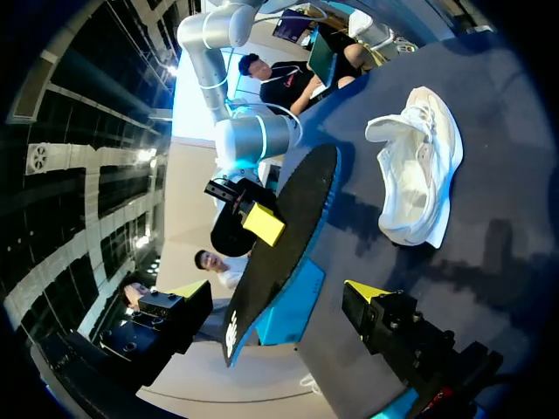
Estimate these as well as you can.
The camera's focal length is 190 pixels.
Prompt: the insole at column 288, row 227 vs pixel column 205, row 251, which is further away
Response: Pixel column 205, row 251.

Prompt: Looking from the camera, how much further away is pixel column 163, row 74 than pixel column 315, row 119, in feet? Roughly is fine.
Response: 9 ft.

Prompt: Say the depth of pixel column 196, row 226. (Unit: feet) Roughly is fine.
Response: 8 ft.

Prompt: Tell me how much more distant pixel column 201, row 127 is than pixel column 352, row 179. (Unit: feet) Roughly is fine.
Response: 4 ft.

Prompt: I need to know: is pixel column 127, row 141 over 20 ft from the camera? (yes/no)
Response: No.

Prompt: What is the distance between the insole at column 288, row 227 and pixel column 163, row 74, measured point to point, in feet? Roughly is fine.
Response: 21 ft.

